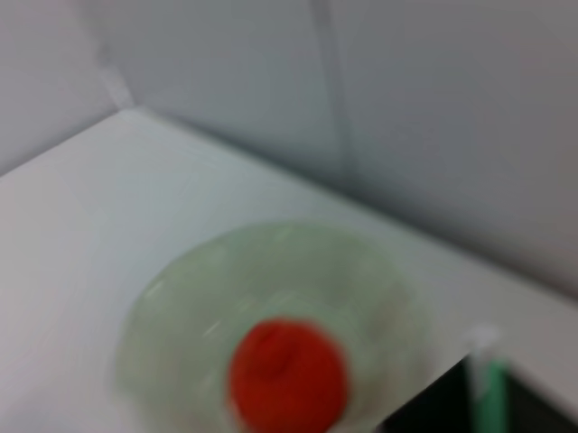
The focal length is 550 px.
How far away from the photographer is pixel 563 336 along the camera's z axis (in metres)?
0.382

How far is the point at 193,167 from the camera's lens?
0.628m

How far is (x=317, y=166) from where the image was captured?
0.584m

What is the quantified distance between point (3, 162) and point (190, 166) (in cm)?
26.0

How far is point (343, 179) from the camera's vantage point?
56.5cm

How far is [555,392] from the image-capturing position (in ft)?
1.161

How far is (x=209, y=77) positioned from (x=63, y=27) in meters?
0.215

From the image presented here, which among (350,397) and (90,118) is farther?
(90,118)

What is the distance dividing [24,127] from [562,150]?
24.69 inches

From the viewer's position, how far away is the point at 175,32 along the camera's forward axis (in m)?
0.615

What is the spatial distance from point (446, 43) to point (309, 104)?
0.176m

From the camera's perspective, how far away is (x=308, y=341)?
341mm

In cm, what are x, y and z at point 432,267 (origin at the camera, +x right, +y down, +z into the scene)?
(11.2, 4.1, 44.9)

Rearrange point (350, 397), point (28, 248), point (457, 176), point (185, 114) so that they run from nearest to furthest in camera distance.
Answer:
point (350, 397) < point (457, 176) < point (28, 248) < point (185, 114)

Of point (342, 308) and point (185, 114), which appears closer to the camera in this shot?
point (342, 308)

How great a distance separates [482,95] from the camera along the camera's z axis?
1.255 ft

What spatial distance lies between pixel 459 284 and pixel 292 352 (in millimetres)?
162

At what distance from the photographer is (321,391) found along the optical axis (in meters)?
0.336

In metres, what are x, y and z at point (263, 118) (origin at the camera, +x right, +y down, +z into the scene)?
(-0.035, -0.109, 0.600)

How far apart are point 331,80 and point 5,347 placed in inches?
14.47

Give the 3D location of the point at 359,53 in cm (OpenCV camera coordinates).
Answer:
(5.3, -13.5, 45.0)

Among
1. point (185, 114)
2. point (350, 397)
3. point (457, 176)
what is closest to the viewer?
point (350, 397)

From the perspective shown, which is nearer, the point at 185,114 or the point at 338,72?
the point at 338,72
